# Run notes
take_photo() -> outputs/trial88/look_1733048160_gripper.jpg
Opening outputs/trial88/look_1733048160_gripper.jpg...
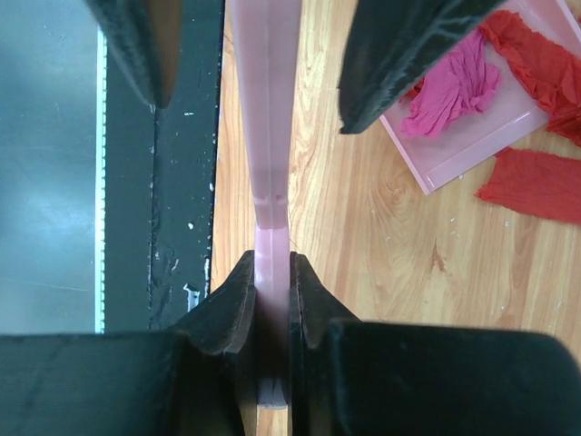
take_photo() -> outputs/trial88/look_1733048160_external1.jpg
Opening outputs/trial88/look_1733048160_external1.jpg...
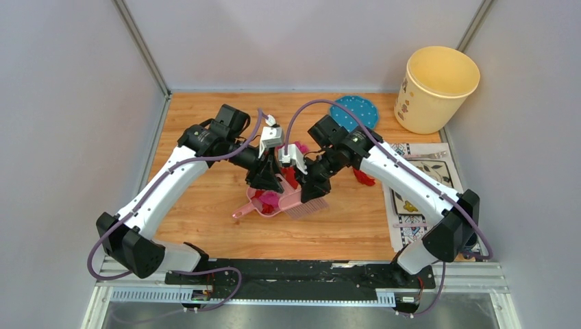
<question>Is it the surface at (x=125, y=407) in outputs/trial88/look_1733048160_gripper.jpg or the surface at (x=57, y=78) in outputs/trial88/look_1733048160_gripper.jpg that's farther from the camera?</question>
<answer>the surface at (x=57, y=78) in outputs/trial88/look_1733048160_gripper.jpg</answer>
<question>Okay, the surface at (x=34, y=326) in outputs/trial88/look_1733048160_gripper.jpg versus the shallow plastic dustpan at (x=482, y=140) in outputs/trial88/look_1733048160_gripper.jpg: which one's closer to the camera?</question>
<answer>the shallow plastic dustpan at (x=482, y=140) in outputs/trial88/look_1733048160_gripper.jpg</answer>
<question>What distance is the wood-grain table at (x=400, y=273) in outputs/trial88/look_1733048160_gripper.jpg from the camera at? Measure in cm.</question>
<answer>33.9 cm</answer>
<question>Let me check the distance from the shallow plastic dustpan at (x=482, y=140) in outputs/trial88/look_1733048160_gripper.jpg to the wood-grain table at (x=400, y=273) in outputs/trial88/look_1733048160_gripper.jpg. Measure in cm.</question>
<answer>12.5 cm</answer>
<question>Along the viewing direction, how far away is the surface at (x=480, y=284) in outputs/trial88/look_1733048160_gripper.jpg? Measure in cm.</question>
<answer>32.6 cm</answer>
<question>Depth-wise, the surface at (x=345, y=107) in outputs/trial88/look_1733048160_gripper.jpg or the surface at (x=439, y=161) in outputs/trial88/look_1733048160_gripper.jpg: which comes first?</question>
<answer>the surface at (x=345, y=107) in outputs/trial88/look_1733048160_gripper.jpg</answer>
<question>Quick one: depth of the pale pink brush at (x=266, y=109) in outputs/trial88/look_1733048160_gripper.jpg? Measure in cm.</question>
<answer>7.3 cm</answer>
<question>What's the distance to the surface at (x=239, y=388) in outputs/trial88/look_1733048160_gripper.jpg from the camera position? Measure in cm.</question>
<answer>7.0 cm</answer>
